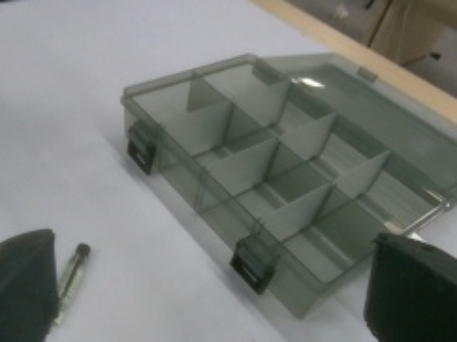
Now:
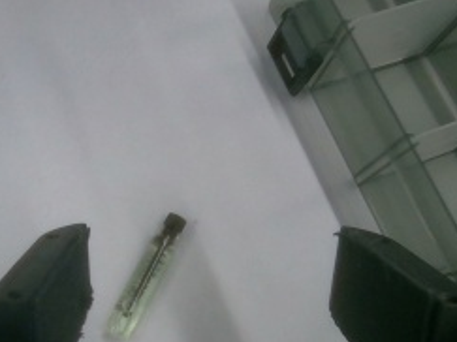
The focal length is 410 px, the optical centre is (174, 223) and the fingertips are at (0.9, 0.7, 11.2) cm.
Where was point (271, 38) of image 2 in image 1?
[128, 146]
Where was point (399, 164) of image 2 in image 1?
[219, 199]
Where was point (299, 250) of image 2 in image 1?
[170, 256]
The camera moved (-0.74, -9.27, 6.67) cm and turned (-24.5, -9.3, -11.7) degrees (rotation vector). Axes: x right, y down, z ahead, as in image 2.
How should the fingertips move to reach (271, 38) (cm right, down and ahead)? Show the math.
Match in image 1: (128, 146)
Lens distortion: small
Without the rotation = (128, 146) rotated by (24.5, 9.3, 11.7) degrees = (233, -67)
Parallax in y = -67 - 38 = -105 px
Pixels from centre = -67 - 223 = -290 px
Depth = (focal length * move down - pixels from centre * move ahead) / parallax = (410 * (-9.27) - (-290) * 6.67) / (-105) = (-3800.7 - (-1934.3)) / (-105) = -1866.4 / (-105) = 17.8 cm
Right of the camera = (x - centre x) * depth / focal length = (271 - 174) * 17.8 / 410 = 4.2 cm
Down from the camera = (y - centre y) * depth / focal length = (38 - 223) * 17.8 / 410 = -8.0 cm
From the fingertips = (right, down, depth) - fingertips = (4.2, -8.0, 17.8) - (0.9, 0.7, 11.2) = (3.3, -8.7, 6.6) cm
Between the fingers? no
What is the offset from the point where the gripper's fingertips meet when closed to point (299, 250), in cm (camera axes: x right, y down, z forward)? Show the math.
Match in image 1: (170, 256)
Lens distortion: small
Without the rotation = (170, 256) rotated by (24.5, 9.3, 11.7) degrees = (251, 80)
Parallax in y = 80 - 250 = -170 px
Pixels from centre = 80 - 223 = -143 px
Depth = (focal length * move down - pixels from centre * move ahead) / parallax = (410 * (-9.27) - (-143) * 6.67) / (-170) = (-3800.7 - (-953.81)) / (-170) = -2846.89 / (-170) = 16.7 cm
Right of the camera = (x - centre x) * depth / focal length = (299 - 174) * 16.7 / 410 = 5.1 cm
Down from the camera = (y - centre y) * depth / focal length = (250 - 223) * 16.7 / 410 = 1.1 cm
From the fingertips = (right, down, depth) - fingertips = (5.1, 1.1, 16.7) - (0.9, 0.7, 11.2) = (4.2, 0.4, 5.5) cm
Between the fingers? no
